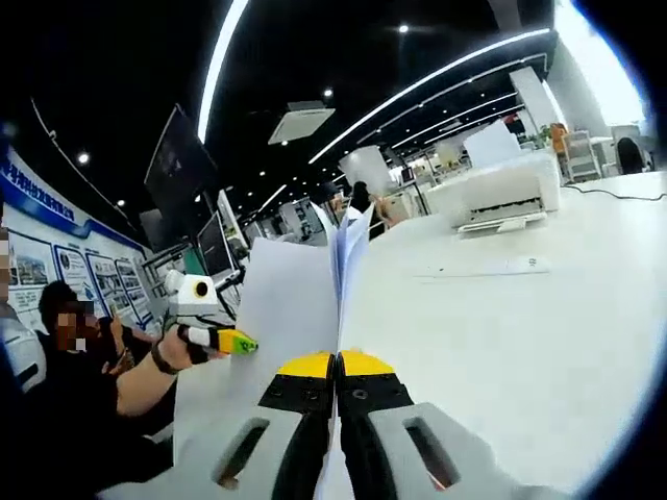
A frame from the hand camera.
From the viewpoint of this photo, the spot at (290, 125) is 2965 millimeters away.
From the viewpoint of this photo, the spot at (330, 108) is 2959 millimeters away.
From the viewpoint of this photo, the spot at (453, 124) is 4842 millimeters away.
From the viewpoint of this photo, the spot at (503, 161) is 560 millimeters away.
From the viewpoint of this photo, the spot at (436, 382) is 184 millimeters away.
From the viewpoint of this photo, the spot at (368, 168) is 5993 millimeters away.
